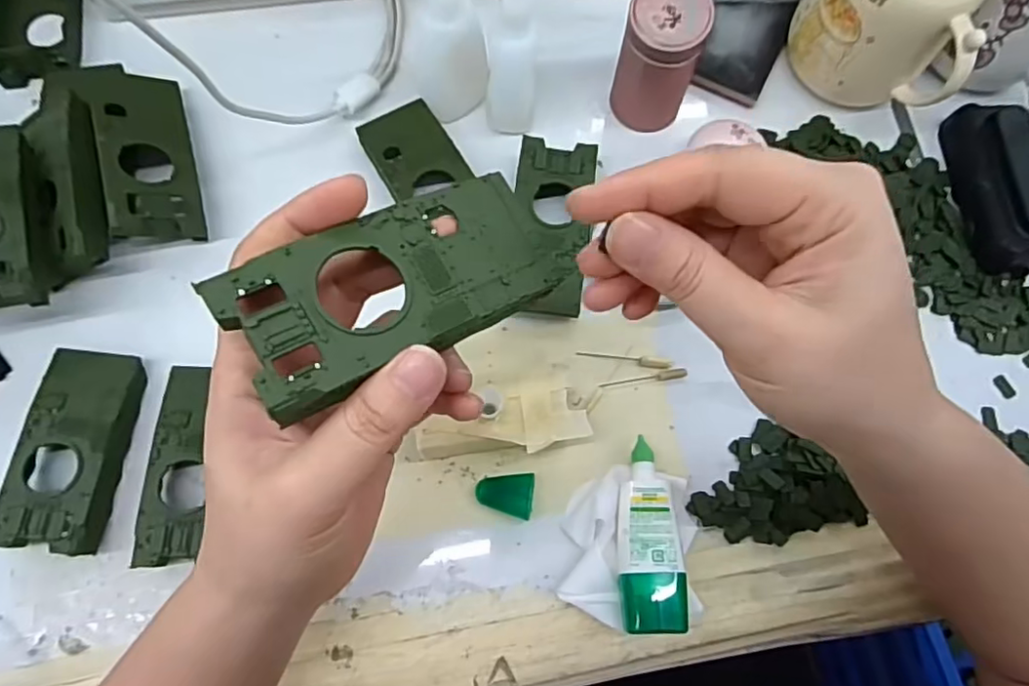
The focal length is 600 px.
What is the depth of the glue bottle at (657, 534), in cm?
30.8
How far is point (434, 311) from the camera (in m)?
0.181
